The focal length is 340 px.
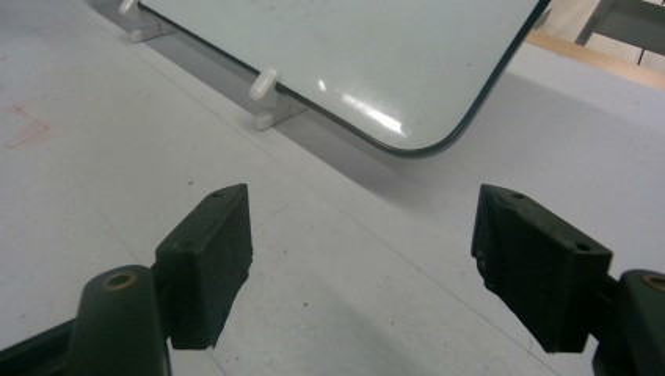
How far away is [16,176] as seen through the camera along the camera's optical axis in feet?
0.626

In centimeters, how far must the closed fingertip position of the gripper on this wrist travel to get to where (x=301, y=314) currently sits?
6.4

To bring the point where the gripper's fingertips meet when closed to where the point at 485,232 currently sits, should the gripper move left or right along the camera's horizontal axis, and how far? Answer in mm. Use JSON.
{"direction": "right", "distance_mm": 32}

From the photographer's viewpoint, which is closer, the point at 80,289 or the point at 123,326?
the point at 123,326

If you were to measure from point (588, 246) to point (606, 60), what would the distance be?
417mm

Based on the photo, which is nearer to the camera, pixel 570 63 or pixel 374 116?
pixel 374 116

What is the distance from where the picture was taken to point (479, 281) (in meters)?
0.164

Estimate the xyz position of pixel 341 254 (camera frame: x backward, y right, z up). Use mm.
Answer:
(-168, 5, -33)

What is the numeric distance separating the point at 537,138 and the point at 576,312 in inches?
8.23

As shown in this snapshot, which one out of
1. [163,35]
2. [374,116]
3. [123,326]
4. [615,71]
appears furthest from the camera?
[615,71]

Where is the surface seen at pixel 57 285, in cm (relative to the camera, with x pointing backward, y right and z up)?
(-15.0, -12.2, -4.4)

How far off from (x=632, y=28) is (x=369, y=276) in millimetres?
1738

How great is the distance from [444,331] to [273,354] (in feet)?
0.239

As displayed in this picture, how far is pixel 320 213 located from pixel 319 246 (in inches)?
0.82

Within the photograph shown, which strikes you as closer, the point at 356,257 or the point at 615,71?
the point at 356,257

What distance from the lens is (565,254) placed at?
0.068m

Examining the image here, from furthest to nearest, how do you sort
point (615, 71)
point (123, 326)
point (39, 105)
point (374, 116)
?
point (615, 71), point (39, 105), point (374, 116), point (123, 326)

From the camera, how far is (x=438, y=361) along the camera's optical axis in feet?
0.452

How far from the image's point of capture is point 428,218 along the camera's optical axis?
187 millimetres

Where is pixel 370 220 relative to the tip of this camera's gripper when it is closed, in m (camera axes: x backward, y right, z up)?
(-0.071, 0.012, -0.011)

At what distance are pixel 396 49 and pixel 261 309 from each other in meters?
0.149

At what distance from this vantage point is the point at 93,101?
0.240 meters

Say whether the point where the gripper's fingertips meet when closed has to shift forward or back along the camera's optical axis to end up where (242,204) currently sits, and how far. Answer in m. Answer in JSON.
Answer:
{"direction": "back", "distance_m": 0.021}

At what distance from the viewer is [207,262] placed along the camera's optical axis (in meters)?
0.069

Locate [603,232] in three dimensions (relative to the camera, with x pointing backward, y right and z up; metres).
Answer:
(-0.190, 0.152, -0.025)

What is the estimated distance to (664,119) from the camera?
0.890 feet

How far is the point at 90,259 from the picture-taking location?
0.523 ft
